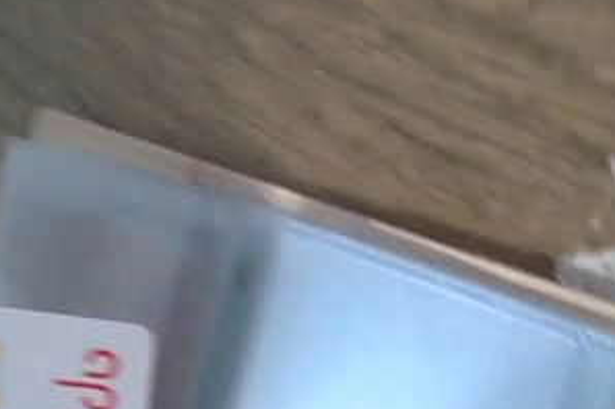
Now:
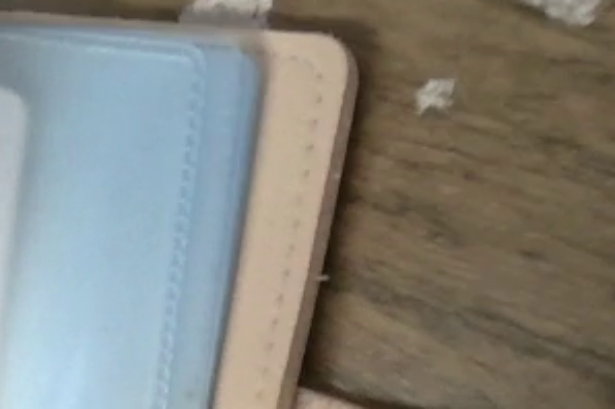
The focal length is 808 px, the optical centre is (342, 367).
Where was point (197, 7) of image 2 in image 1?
[579, 262]
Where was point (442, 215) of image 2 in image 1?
out of view
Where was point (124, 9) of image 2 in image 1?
[495, 241]
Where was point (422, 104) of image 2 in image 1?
out of view
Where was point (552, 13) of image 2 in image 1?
out of view
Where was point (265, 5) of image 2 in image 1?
out of view
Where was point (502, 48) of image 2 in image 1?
out of view
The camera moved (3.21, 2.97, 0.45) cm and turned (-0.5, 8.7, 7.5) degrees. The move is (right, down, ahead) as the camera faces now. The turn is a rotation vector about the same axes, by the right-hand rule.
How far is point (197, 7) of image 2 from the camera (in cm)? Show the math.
In image 1: (579, 262)
Lens distortion: small
With the camera's turn undone = (579, 262) rotated by (0.5, -8.7, -7.5) degrees = (436, 237)
Shift in x = 436 - 197 = 239 px
Pixels from centre = 436 - 342 = 94 px
Depth = (focal length * move right - pixels from centre * move ahead) / shift = (808 * 3.21 - 94 * 0.45) / 239 = (2593.68 - 42.3) / 239 = 2551.38 / 239 = 10.7 cm
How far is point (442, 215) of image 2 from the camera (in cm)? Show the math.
In image 1: out of view, so can't triangulate
Depth by eye: about 9.1 cm
